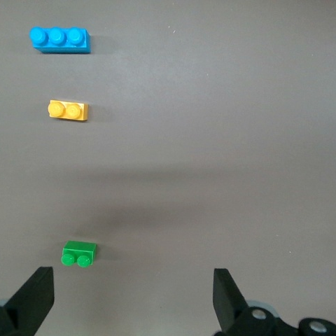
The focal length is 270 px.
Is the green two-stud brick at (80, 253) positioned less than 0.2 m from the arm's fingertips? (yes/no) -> no
